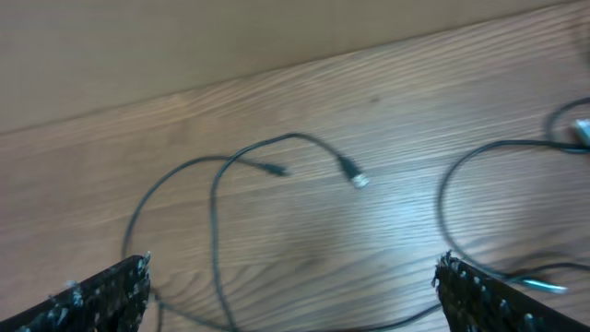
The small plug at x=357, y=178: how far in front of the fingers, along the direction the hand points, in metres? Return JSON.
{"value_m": 0.238}

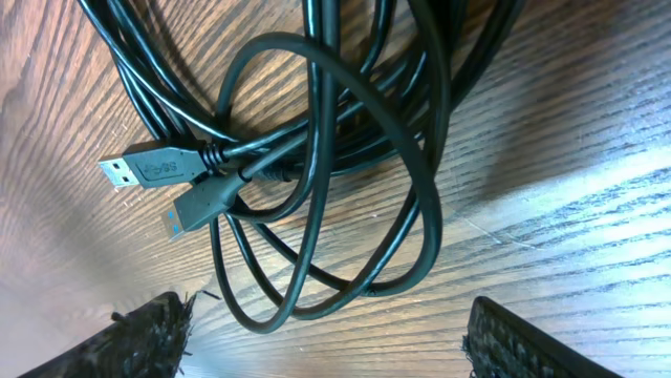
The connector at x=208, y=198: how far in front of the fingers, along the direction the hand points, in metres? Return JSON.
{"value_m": 0.038}

